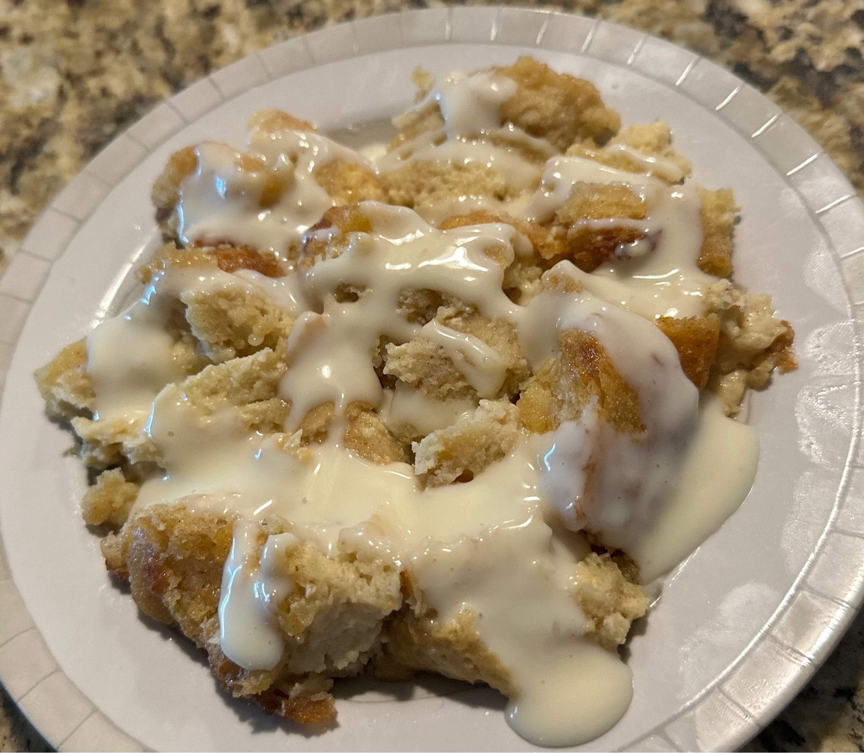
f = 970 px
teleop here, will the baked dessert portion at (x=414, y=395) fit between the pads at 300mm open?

Yes.

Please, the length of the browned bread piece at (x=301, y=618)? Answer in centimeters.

6cm.

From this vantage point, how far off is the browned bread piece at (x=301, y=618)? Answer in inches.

7in.

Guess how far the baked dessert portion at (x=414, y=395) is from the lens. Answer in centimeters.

22cm.

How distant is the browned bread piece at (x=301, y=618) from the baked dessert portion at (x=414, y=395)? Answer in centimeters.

6cm.

